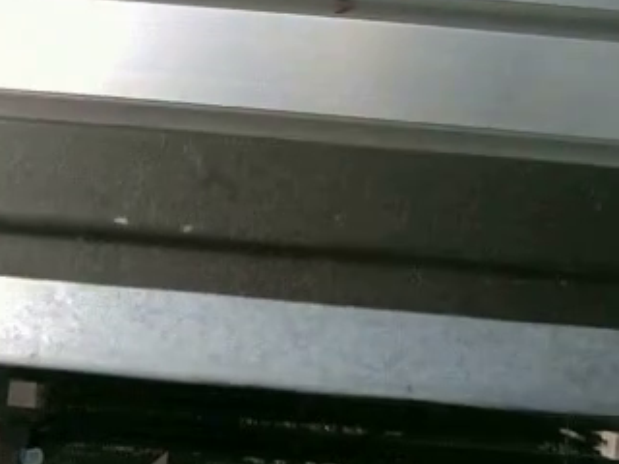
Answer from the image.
<question>Please tell me the depth of pixel 217,62 as seen from the camera.</question>
<answer>9.1 inches</answer>
<question>Is pixel 449,64 nearer the camera than pixel 393,463 is?</question>
<answer>no</answer>
<question>From the camera, how far is pixel 107,97?</question>
<answer>9.0 inches</answer>
<question>I need to know if pixel 82,41 is closer than 20 inches to the camera.</question>
<answer>yes</answer>
<question>What's the distance from my viewpoint to pixel 438,53?</question>
<answer>9.2 inches</answer>
<question>How far from the camera would you say pixel 571,107 is?</question>
<answer>9.1 inches</answer>
